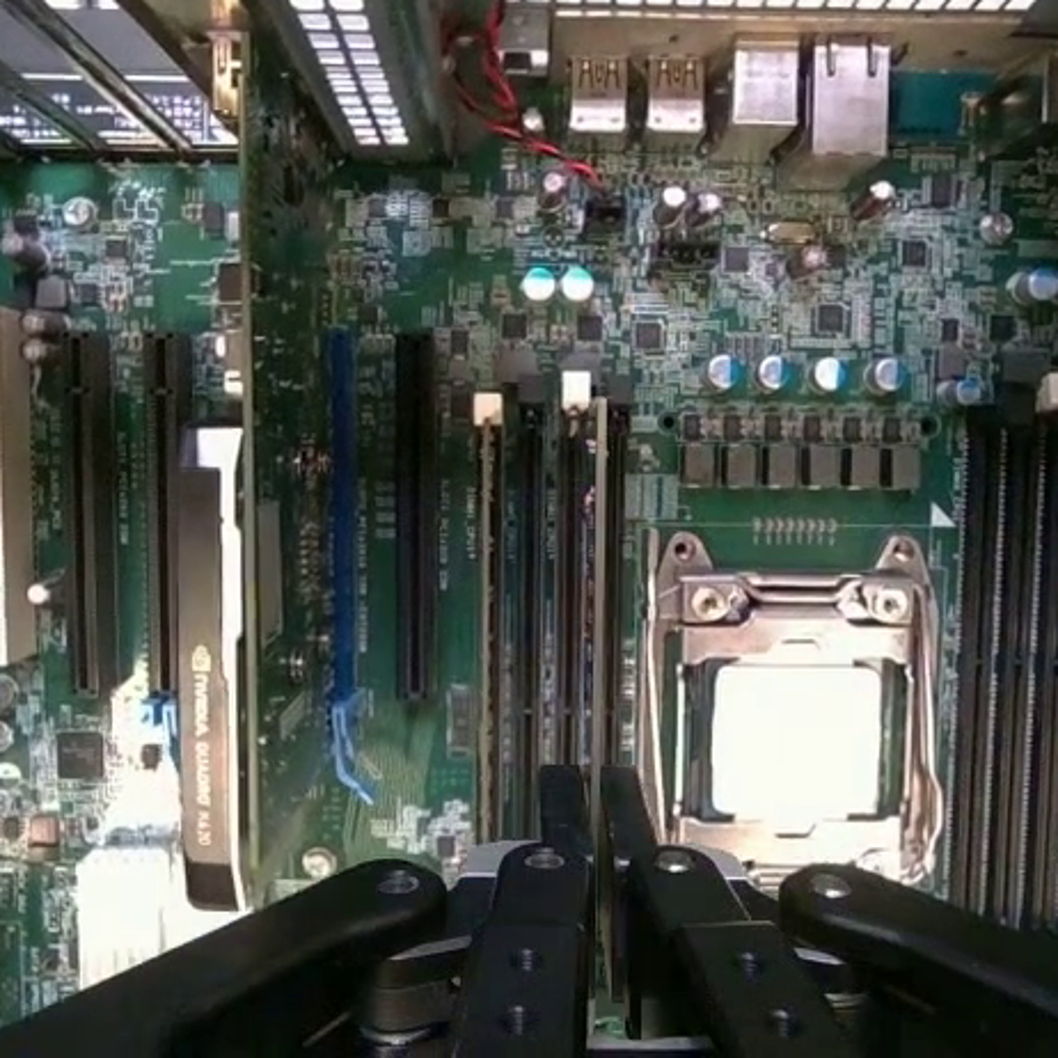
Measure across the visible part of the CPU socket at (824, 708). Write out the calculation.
Real span ~ 7.6 cm
Edge pixels: (640, 708), (933, 708)
Apparent span = 933 - 640 = 293 px
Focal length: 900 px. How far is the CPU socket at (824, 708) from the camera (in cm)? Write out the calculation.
Depth = focal length * real span / apparent span = 900 * 7.6 / 293 = 23.3 cm
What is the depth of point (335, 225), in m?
0.225
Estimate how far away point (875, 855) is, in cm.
23.1
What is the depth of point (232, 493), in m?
0.158
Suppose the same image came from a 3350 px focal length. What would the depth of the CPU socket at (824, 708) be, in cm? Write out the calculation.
Depth = focal length * real span / apparent span = 3350 * 7.6 / 293 = 86.9 cm
